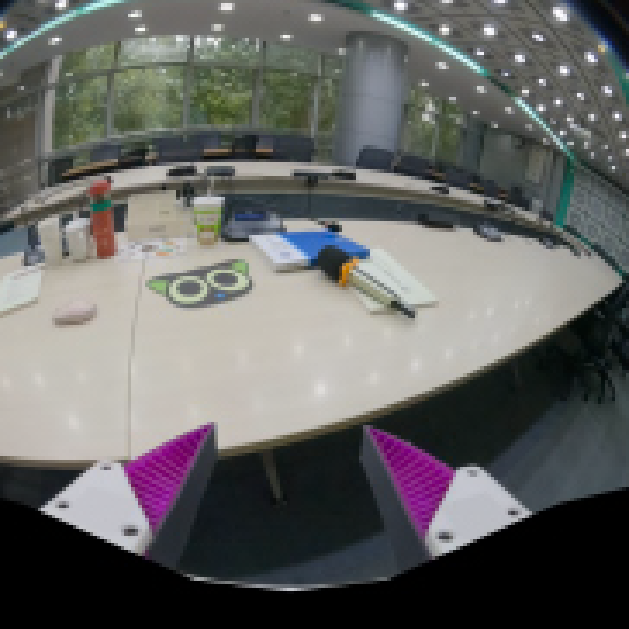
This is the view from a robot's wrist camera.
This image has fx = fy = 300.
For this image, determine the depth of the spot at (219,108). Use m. Around 4.26m.
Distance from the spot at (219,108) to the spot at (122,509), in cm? Around 583cm.
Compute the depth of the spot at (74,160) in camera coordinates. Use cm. Around 335cm.
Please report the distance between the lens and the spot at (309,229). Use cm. Around 102cm.
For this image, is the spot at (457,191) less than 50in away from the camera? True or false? False.
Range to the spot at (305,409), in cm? Around 40cm.
